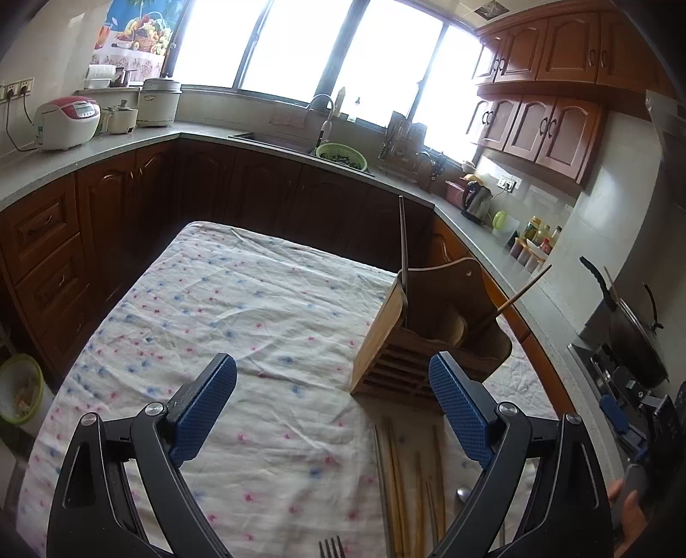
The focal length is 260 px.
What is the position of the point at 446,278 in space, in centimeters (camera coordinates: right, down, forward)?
(12.7, -0.4, 26.9)

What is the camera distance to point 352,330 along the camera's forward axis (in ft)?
1.27

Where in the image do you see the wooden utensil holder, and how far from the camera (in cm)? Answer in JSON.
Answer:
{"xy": [433, 331], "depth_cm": 29.1}

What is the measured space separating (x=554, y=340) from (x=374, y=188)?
1052 mm

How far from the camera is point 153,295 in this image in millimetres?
305

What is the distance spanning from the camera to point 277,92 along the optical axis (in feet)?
5.20

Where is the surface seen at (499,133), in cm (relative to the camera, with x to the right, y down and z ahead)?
(100.6, -87.9, 114.7)

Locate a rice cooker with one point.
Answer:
[64, 122]

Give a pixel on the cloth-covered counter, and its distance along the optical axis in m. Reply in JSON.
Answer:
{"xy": [240, 309], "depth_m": 0.346}

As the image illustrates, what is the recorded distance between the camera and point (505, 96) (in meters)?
1.06

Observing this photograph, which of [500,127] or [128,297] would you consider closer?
[128,297]

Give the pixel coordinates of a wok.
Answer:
[635,339]

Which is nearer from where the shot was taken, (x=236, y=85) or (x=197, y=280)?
(x=197, y=280)

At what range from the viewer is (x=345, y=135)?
157.4 cm

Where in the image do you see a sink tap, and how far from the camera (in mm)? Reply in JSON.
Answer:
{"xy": [326, 128], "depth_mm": 1459}

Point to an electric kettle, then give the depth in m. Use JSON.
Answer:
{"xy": [476, 200], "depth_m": 1.320}

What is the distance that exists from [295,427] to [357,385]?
0.283 ft

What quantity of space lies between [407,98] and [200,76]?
1.63 metres

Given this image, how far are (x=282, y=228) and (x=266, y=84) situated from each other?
3.996 ft

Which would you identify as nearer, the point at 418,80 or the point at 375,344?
the point at 375,344

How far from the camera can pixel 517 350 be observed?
0.49 metres

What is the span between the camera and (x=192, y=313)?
1.019 ft

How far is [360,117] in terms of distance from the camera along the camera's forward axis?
165.5 centimetres
